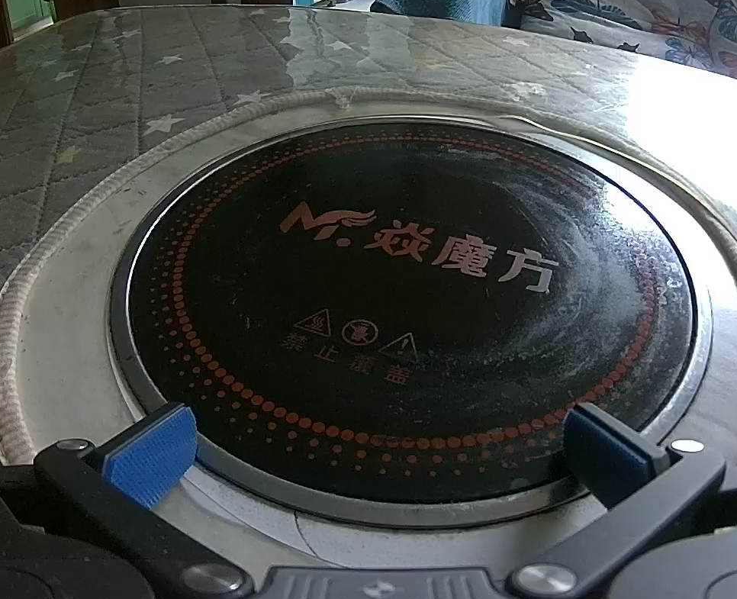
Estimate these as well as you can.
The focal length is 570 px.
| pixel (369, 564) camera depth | 130 mm |
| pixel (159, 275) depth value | 215 mm |
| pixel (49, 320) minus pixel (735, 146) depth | -108 mm |
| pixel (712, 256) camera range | 220 mm |
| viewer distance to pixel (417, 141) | 297 mm |
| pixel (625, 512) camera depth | 71 mm |
